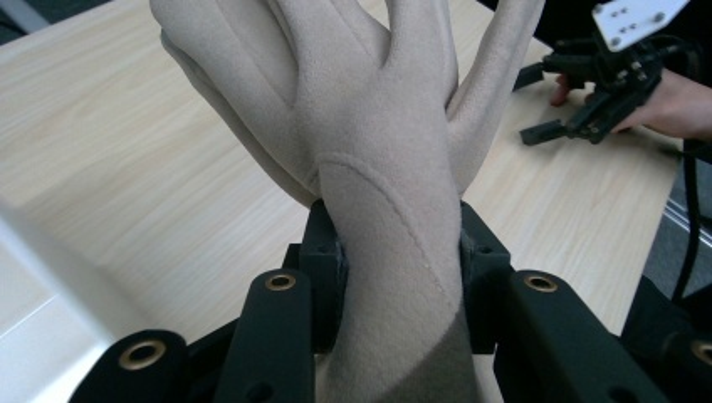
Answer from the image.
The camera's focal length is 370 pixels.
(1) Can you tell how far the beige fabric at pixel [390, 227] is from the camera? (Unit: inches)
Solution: Around 3.1 inches.
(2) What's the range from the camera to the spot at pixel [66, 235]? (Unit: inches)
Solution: Close to 10.8 inches.
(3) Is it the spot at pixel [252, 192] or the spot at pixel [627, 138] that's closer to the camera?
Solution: The spot at pixel [252, 192] is closer to the camera.
